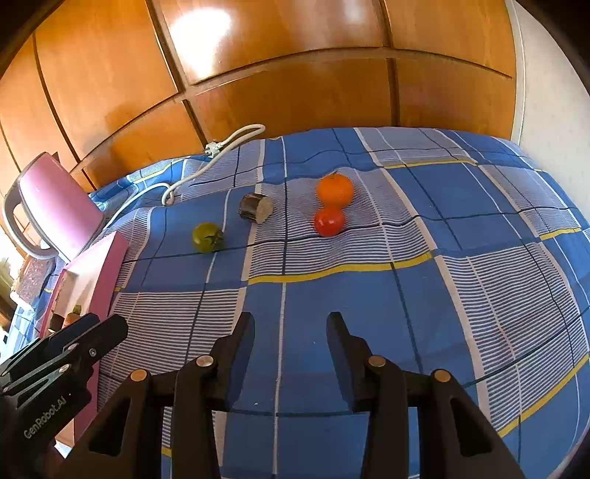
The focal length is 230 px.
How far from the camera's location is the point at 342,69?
291 mm

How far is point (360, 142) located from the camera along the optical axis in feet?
1.044

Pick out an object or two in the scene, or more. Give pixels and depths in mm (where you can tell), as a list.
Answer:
- green tomato [207,237]: 219 mm
- pink tray [107,265]: 221 mm
- red tomato [329,220]: 200 mm
- pink kettle [55,206]

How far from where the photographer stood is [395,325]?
14.1 cm

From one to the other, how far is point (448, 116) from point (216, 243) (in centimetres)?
51.5

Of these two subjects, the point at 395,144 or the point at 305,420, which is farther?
the point at 395,144

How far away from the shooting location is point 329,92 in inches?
12.94

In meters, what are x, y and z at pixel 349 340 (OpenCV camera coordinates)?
(0.026, 0.036, 0.092)

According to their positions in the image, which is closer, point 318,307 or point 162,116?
point 318,307

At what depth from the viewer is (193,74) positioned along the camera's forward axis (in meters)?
0.287

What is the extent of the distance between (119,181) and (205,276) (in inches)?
16.96

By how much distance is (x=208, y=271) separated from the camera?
0.712 feet

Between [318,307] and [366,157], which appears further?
[366,157]

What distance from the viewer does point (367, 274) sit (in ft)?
0.572

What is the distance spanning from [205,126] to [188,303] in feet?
1.176

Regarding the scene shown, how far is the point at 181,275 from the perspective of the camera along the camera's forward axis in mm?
221

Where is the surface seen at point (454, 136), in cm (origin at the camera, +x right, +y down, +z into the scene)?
(31.3, -23.0, 30.0)

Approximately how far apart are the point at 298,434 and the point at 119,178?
0.627m
